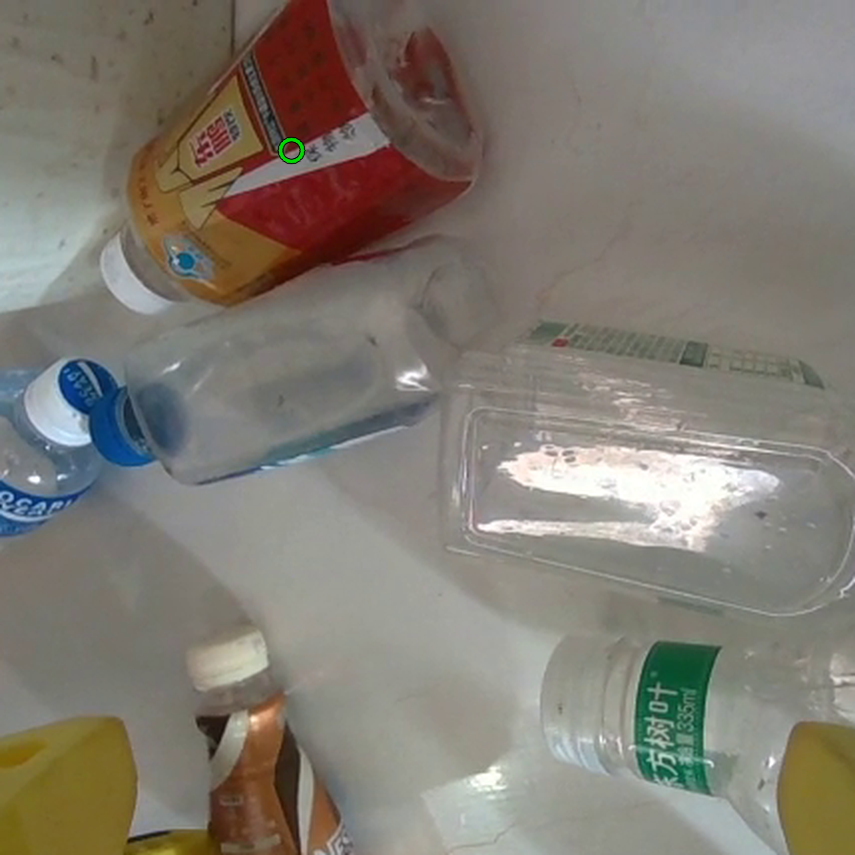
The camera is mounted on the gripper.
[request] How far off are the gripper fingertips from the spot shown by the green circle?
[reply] Distance is 16.2 cm.
